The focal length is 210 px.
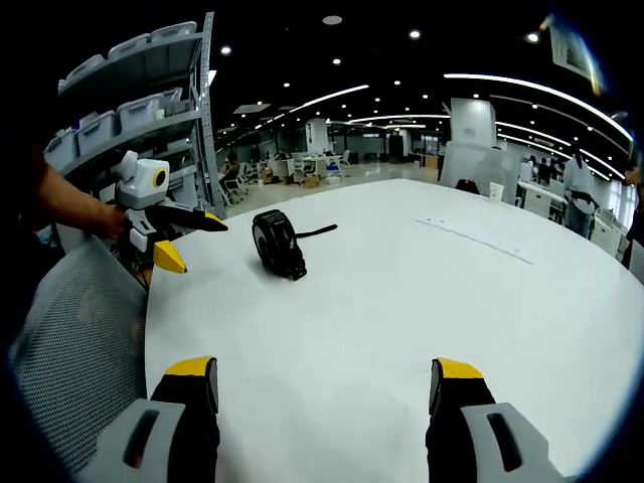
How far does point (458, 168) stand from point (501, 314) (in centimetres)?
105.8

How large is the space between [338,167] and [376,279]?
4.67 metres

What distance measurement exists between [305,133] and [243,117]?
1.91 m

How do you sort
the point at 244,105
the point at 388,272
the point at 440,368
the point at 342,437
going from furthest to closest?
the point at 244,105
the point at 388,272
the point at 342,437
the point at 440,368

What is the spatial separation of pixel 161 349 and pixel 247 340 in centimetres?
11.8

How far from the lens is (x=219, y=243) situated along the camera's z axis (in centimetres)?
45.2

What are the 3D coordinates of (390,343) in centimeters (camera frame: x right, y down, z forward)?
(6.3, 8.4, 18.8)

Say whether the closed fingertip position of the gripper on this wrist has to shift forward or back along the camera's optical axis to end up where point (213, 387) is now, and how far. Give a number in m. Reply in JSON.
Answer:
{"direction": "back", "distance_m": 0.042}

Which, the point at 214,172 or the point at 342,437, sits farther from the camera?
the point at 214,172

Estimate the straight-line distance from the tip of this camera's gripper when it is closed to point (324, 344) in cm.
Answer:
7.4

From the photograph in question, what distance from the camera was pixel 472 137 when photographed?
3358 millimetres

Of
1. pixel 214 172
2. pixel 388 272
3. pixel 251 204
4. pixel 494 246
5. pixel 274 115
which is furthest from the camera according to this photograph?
pixel 274 115

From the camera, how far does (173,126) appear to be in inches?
27.26

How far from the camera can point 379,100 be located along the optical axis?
4404 mm

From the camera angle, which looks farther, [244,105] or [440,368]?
[244,105]

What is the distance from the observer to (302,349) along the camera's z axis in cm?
19.1

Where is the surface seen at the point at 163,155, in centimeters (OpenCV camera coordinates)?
(-164.9, -103.0, 151.3)

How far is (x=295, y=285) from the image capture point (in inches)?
11.28

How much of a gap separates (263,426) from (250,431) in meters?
0.01

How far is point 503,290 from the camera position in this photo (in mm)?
226

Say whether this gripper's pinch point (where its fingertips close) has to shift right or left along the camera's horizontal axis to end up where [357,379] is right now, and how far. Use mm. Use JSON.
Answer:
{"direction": "right", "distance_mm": 23}

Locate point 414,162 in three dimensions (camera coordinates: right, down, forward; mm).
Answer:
(2325, -2483, 4880)

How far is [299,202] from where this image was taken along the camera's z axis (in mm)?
687

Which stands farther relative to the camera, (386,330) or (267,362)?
(386,330)

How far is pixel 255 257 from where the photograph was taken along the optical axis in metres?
0.37

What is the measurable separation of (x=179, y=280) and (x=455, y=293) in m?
0.44

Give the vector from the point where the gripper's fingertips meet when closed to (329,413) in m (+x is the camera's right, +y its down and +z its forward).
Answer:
(-0.001, 0.058, 0.006)
